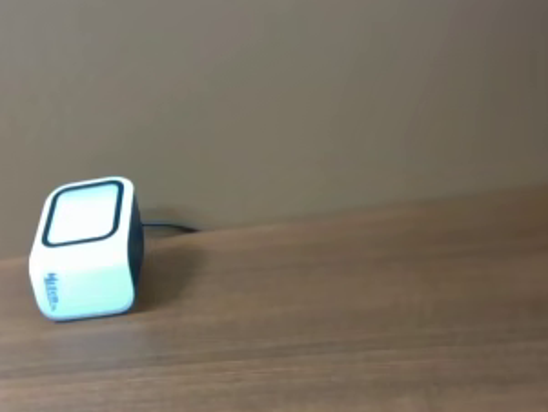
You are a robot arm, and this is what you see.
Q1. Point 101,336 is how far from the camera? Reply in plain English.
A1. In camera coordinates, point 101,336 has a depth of 48 cm.

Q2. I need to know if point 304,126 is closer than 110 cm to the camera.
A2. yes

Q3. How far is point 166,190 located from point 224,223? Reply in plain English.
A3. The direct distance between point 166,190 and point 224,223 works out to 7 cm.

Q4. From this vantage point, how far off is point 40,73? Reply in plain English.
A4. In camera coordinates, point 40,73 has a depth of 57 cm.

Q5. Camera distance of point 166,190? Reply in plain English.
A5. Seen from the camera, point 166,190 lies at a depth of 63 cm.

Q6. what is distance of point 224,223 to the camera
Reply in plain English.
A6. Seen from the camera, point 224,223 lies at a depth of 64 cm.

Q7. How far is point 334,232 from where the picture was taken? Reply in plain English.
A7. Point 334,232 sits 60 cm from the camera.

